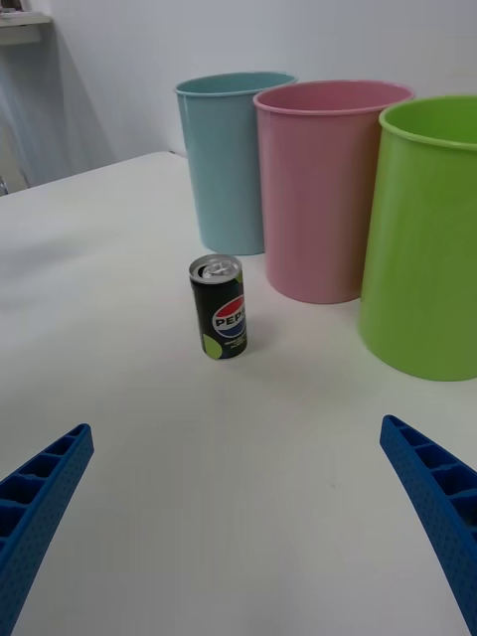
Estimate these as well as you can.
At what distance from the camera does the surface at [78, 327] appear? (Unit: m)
0.487m

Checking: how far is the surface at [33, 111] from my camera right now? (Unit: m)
1.953m

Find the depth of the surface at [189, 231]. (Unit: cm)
66.7cm

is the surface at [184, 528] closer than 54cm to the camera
yes

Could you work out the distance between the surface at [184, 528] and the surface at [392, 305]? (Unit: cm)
26.1cm

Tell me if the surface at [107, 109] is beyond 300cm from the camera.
no

